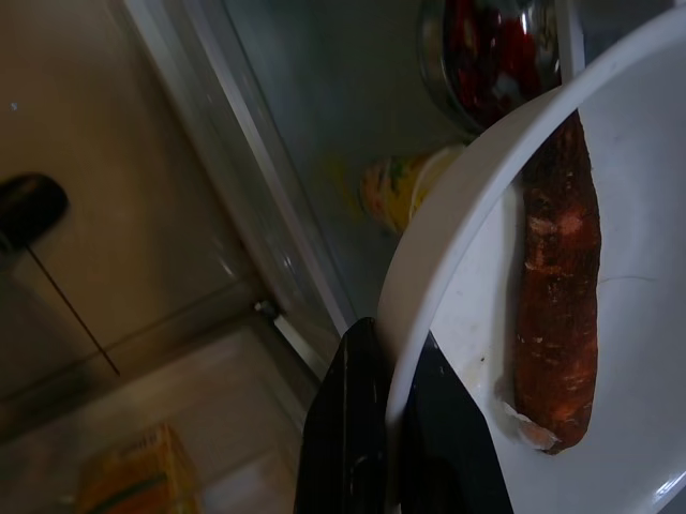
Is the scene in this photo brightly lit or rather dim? Rather dim
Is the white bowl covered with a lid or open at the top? The white bowl is open at the top, with no lid on it.
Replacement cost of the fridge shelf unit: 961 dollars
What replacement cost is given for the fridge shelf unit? 961 dollars
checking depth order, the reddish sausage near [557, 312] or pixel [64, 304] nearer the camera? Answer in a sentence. Of the reddish sausage near [557, 312] and pixel [64, 304], nearest the camera position is the reddish sausage near [557, 312].
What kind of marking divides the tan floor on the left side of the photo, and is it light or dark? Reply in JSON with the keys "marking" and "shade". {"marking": "thin lines", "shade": "dark"}
